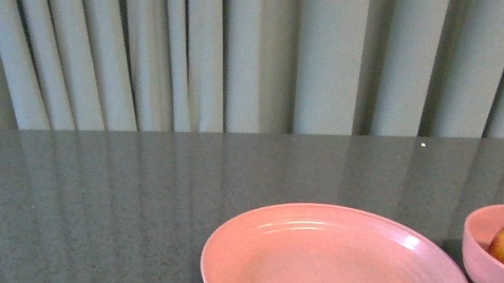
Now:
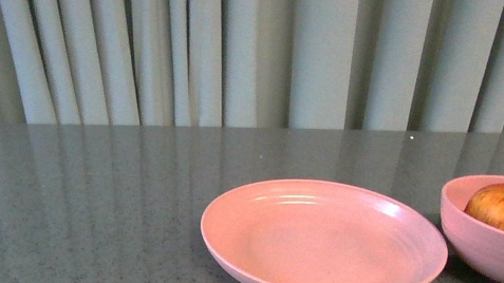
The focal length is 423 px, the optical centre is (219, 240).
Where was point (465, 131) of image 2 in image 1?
[479, 137]
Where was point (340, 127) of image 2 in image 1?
[348, 132]
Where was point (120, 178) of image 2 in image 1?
[115, 196]
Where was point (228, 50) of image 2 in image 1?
[230, 51]
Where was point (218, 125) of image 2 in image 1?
[219, 130]
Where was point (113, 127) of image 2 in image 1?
[109, 133]
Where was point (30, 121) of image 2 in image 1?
[21, 127]
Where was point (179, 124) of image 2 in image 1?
[178, 129]
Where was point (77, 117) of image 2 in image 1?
[71, 122]
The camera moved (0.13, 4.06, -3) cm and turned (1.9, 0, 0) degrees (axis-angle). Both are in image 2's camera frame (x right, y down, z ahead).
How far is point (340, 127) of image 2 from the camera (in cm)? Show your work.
Same point in image 1: (348, 132)
Lens distortion: small
Without the rotation = (348, 132) rotated by (-1.9, 0, 0) degrees = (347, 147)
Parallax in y = 147 - 127 = 20 px
Pixels from centre = 147 - 240 = -93 px
Depth = (focal length × move down - pixels from centre × move ahead) / parallax = (423 × 4.06 - (-93) × (-3)) / 20 = (1717.38 - 279) / 20 = 1438.38 / 20 = 71.9 cm
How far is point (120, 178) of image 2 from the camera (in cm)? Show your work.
Same point in image 1: (115, 196)
Lens distortion: small
Without the rotation = (115, 196) rotated by (-1.9, 0, 0) degrees = (115, 210)
Parallax in y = 210 - 178 = 32 px
Pixels from centre = 210 - 240 = -30 px
Depth = (focal length × move down - pixels from centre × move ahead) / parallax = (423 × 4.06 - (-30) × (-3)) / 32 = (1717.38 - 90) / 32 = 1627.38 / 32 = 50.9 cm
